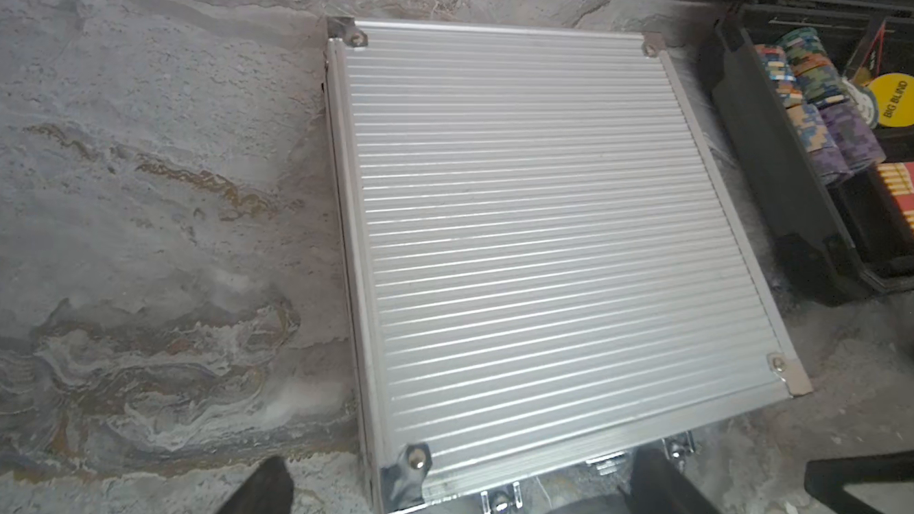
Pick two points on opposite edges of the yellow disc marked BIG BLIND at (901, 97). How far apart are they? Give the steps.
Real span: about 4.5 cm
Opposite edges: (893, 73), (910, 125)
Apparent span = sqrt((910 - 893)^2 + (125 - 73)^2) = 55 px
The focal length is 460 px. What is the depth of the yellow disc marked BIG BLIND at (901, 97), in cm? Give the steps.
Depth = focal length * real span / apparent span = 460 * 4.5 / 55 = 37.6 cm
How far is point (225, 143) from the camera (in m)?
0.252
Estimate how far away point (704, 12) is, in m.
0.416
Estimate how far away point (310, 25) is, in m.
0.297
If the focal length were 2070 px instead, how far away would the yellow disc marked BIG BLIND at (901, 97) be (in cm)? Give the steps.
Depth = focal length * real span / apparent span = 2070 * 4.5 / 55 = 169.4 cm
